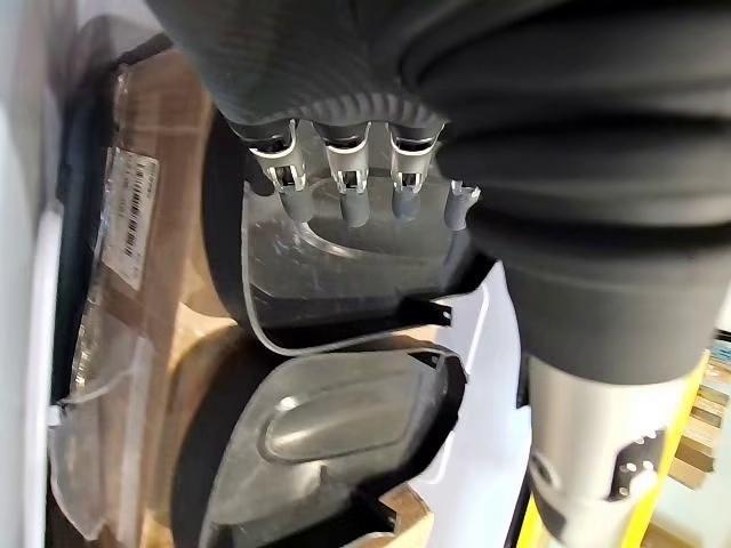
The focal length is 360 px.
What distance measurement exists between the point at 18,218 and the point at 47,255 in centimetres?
6.9

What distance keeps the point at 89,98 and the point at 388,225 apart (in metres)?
0.24

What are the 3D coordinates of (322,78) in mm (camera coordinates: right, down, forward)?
(-10, -42, 70)

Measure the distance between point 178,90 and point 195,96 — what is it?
1.9 cm

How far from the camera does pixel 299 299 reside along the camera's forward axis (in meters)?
0.23

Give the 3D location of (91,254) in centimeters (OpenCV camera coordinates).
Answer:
(-20.3, -3.0, 26.1)

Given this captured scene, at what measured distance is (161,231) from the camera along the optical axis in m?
0.20

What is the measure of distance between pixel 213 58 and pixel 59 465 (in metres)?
0.27

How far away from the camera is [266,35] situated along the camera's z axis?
62 millimetres

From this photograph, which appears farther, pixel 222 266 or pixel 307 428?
pixel 307 428

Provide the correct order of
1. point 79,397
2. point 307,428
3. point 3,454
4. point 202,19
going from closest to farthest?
point 202,19, point 3,454, point 79,397, point 307,428

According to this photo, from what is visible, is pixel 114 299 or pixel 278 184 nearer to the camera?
pixel 278 184

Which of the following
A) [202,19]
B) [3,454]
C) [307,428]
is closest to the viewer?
[202,19]

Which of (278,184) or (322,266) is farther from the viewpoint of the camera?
(322,266)

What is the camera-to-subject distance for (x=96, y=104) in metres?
0.26

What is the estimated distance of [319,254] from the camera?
238 millimetres

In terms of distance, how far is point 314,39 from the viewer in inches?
2.40

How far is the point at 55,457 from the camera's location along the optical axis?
0.21 meters

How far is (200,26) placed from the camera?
6.2cm

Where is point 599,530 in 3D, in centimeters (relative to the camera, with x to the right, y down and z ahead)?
(4.4, 4.5, 6.9)

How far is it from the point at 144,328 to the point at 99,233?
0.280 ft

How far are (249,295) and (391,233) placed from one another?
144 millimetres

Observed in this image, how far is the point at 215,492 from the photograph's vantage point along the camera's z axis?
17.8 centimetres
